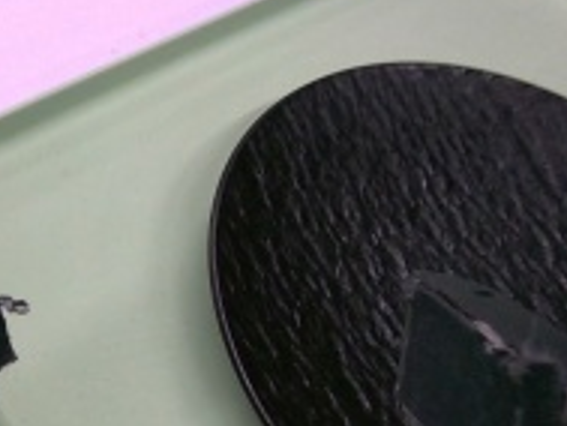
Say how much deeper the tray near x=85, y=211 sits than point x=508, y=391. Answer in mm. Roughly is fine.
148 mm
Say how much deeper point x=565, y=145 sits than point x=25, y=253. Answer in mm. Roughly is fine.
81 mm
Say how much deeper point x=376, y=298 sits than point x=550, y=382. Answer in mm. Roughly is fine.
154 mm
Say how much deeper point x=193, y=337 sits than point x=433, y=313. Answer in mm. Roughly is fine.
118 mm
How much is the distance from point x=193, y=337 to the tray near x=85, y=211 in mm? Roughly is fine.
62 mm
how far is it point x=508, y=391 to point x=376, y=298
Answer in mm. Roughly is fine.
149 mm
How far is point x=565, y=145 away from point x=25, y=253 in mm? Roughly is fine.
218 mm
